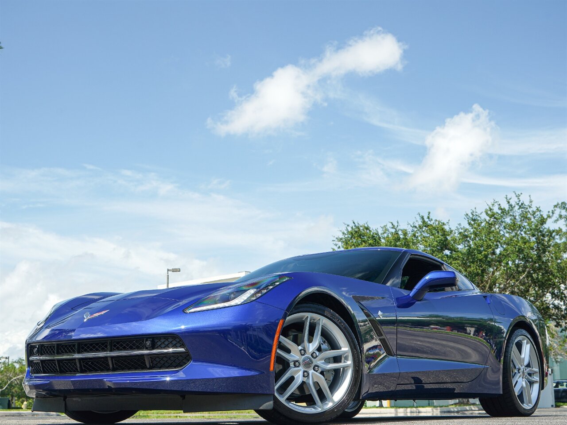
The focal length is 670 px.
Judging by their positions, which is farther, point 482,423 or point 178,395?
point 482,423

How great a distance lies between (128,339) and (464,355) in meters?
2.92

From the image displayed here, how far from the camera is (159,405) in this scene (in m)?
3.88

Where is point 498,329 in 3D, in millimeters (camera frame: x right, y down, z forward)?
(1954, 1067, 6062)

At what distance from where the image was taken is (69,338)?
4035mm

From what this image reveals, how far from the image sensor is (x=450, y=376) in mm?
5305

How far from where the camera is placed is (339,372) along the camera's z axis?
4371mm

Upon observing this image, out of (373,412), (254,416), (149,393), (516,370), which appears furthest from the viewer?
(373,412)

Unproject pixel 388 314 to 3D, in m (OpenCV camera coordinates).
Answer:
(0.75, 0.73, 4.76)

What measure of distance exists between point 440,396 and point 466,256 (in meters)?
29.0

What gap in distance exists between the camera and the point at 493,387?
5.93m

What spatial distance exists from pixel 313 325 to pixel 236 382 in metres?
0.74

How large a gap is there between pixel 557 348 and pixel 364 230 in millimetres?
19519

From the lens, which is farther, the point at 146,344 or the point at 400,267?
the point at 400,267

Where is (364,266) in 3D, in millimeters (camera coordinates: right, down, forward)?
(646, 428, 5297)

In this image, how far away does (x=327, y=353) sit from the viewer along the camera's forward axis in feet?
13.9

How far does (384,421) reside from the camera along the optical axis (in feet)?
16.5

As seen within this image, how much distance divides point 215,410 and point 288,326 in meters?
0.74

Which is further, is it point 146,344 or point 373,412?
point 373,412

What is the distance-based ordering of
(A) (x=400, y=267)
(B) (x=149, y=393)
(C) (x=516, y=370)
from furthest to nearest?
(C) (x=516, y=370), (A) (x=400, y=267), (B) (x=149, y=393)

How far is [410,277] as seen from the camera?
5.98 metres

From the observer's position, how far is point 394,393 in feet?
15.6

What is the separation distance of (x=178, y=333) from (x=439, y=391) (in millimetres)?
2384
